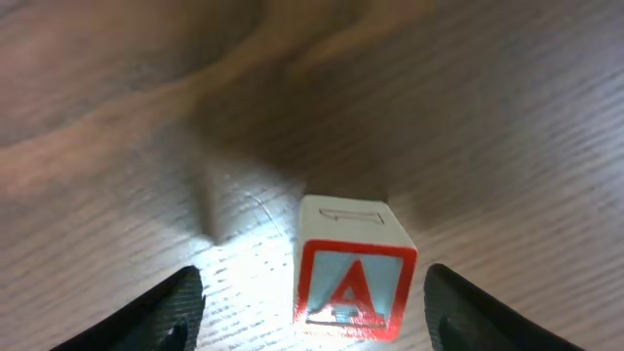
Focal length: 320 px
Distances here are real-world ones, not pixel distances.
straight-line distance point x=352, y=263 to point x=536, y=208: 7.6 centimeters.
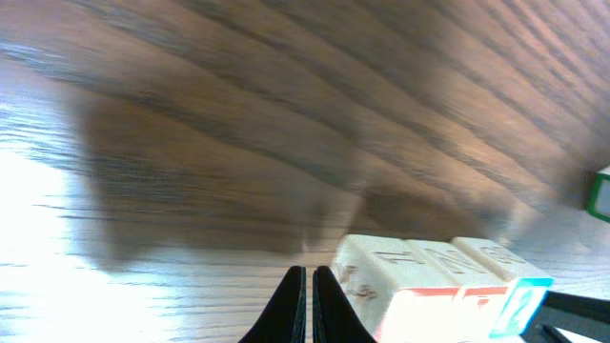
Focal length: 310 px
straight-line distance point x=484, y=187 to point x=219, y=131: 11.8 centimeters.
